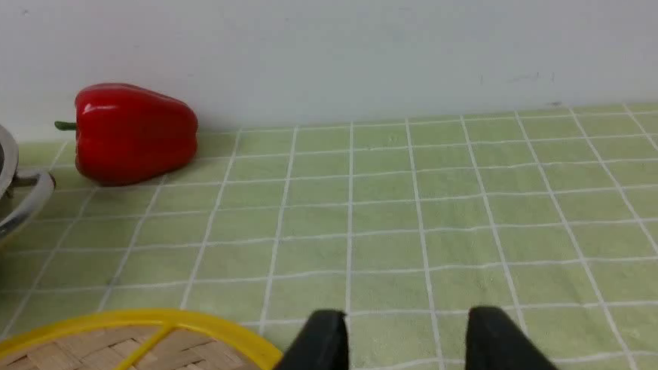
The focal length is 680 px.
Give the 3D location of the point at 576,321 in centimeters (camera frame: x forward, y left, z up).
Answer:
(36.6, -13.5, -7.5)

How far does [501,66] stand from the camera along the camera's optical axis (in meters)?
0.574

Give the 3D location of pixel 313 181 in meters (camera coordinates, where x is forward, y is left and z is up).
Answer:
(0.521, 0.011, 0.002)

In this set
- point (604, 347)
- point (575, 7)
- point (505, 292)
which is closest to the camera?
point (604, 347)

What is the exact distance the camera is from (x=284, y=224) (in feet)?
1.560

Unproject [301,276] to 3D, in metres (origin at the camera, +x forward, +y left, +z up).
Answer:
(0.423, 0.017, -0.057)

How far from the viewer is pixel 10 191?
0.415 m

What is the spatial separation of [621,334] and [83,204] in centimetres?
38.1

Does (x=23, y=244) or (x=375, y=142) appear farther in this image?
(x=375, y=142)

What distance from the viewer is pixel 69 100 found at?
1.978ft

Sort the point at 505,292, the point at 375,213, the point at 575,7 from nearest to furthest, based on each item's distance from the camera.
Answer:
the point at 505,292, the point at 375,213, the point at 575,7

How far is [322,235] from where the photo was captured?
46.0 cm

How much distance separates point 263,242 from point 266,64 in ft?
0.603

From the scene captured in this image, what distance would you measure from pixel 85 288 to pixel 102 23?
0.235 metres

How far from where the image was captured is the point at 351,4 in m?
0.549

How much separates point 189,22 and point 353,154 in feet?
0.556

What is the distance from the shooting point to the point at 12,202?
419 millimetres

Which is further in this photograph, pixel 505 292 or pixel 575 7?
pixel 575 7

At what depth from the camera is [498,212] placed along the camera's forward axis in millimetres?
464

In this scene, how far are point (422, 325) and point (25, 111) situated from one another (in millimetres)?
413

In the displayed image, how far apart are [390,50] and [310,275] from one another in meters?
0.231

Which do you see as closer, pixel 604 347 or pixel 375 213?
pixel 604 347

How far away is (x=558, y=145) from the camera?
1.750 feet
